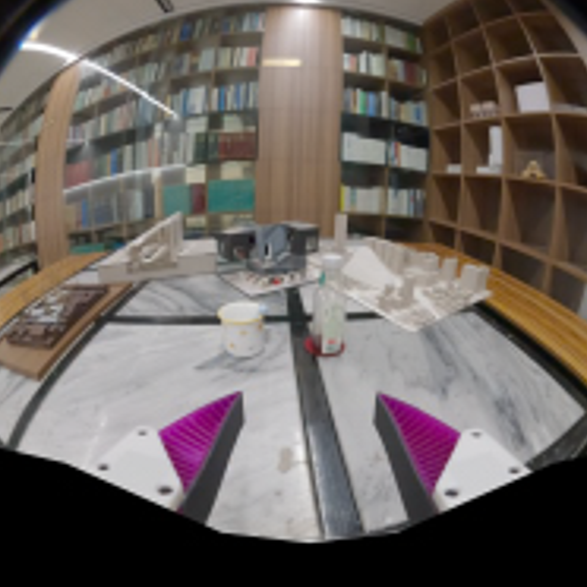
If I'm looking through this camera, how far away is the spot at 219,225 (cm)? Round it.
247 cm
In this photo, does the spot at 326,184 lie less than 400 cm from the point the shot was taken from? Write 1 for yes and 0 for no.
1
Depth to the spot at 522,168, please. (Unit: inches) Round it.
50 in
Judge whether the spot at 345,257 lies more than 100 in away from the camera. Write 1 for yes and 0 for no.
0
